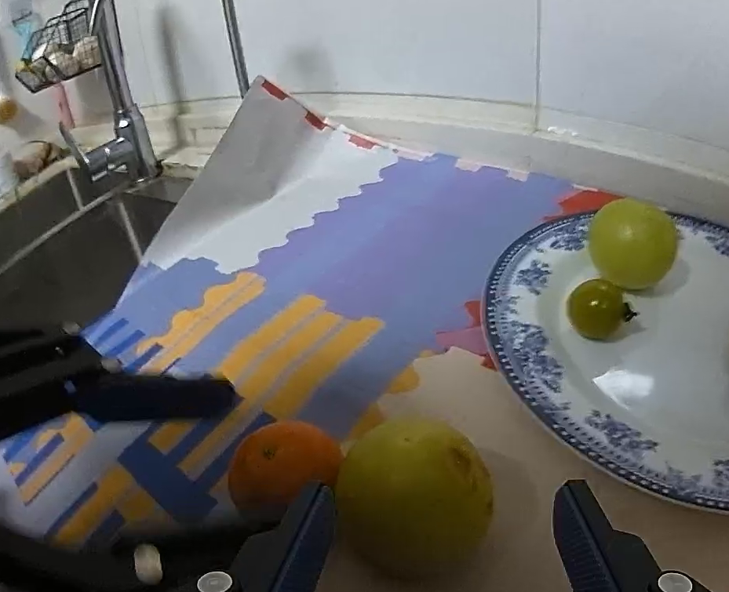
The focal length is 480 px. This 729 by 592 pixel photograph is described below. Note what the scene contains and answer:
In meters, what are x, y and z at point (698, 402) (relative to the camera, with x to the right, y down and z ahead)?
(0.140, 0.042, 0.165)

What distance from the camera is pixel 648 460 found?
142 mm

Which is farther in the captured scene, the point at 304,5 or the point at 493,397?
the point at 304,5

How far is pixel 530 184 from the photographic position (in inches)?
13.27

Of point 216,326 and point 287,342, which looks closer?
point 287,342

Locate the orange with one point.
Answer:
(283, 462)

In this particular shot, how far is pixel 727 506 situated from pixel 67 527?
0.266m

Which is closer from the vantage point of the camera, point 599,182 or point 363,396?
point 363,396

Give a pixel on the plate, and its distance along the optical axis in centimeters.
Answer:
[687,478], 13.2 centimeters

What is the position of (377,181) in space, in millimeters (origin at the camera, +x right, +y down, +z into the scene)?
(9, -95, 392)

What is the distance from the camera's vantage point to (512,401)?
7.47 inches

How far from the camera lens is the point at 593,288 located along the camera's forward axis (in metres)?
0.201

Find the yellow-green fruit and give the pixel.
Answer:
[413, 493]

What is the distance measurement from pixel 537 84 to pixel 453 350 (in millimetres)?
227

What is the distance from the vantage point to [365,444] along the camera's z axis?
13.7cm

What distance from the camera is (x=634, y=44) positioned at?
256 mm

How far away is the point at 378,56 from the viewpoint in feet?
1.291

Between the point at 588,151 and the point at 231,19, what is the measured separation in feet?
0.988

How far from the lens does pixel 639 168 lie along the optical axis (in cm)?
28.9

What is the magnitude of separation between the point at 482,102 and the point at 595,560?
0.355 metres
